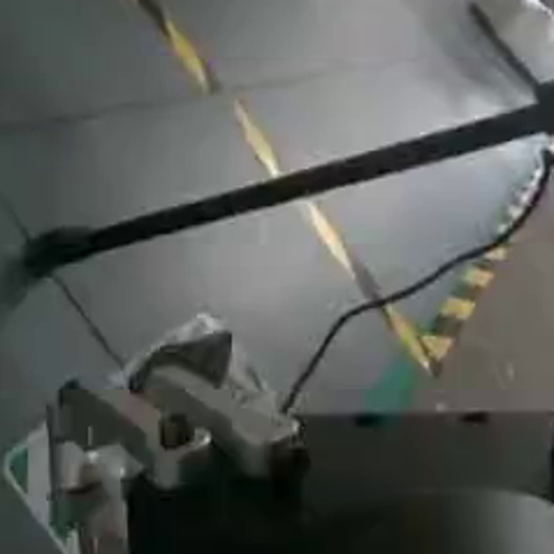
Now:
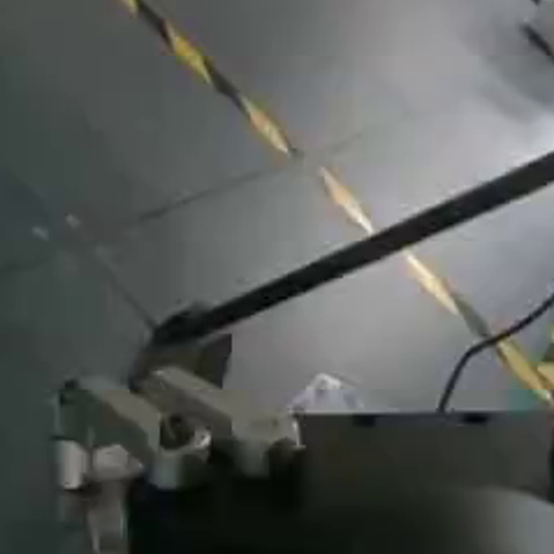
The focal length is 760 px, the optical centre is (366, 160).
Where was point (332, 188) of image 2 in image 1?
[245, 128]
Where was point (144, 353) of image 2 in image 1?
[14, 266]
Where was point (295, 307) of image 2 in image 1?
[183, 240]
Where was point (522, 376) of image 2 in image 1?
[406, 343]
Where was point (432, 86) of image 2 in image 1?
[366, 44]
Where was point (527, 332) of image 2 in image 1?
[414, 300]
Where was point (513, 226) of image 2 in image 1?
[422, 195]
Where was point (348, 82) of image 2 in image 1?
[281, 24]
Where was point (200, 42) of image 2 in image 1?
out of view
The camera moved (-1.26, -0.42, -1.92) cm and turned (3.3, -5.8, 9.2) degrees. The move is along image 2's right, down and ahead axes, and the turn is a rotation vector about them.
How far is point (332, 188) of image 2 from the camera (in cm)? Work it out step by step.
In image 1: (245, 128)
Lens distortion: small
With the camera's turn undone = (245, 128) rotated by (-3.3, 5.8, -9.2) degrees = (323, 185)
Shift in x = 323 − 332 = -9 px, too small to triangulate
Depth ≈ 103.1 cm
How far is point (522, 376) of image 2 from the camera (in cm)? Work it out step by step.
In image 1: (406, 343)
Lens distortion: small
With the camera's turn undone = (406, 343) rotated by (-3.3, 5.8, -9.2) degrees = (518, 377)
Shift in x = 518 − 522 = -4 px, too small to triangulate
Depth ≈ 97.5 cm
